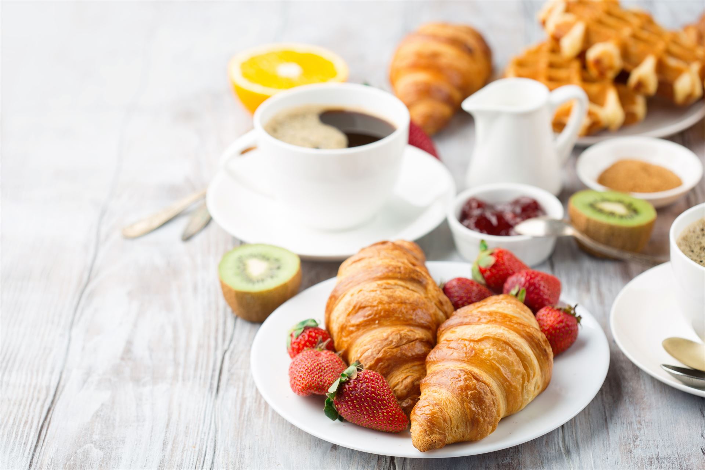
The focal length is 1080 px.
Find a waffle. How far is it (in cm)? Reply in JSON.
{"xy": [572, 72], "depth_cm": 89.1}
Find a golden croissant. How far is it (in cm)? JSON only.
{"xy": [387, 314], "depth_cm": 61.3}
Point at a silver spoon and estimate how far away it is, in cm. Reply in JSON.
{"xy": [572, 231], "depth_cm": 72.4}
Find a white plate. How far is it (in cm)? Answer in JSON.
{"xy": [510, 430], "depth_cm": 58.1}
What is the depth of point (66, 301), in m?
0.73
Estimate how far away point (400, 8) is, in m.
1.16
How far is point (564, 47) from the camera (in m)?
0.89
